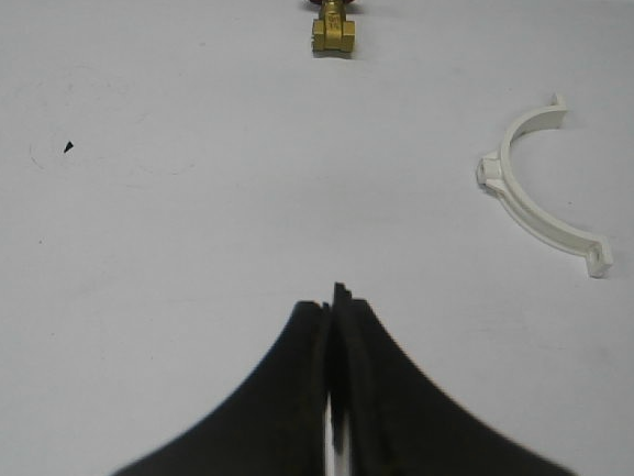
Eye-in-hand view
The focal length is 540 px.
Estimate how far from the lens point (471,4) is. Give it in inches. The camera is 19.5 inches from point (471,4).
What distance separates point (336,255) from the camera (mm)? About 350 millimeters.
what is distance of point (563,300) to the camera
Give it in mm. The camera is 345 millimeters from point (563,300).
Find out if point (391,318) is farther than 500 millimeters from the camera no
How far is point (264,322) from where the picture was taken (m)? Somewhere near 0.324 meters.
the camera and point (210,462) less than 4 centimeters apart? no
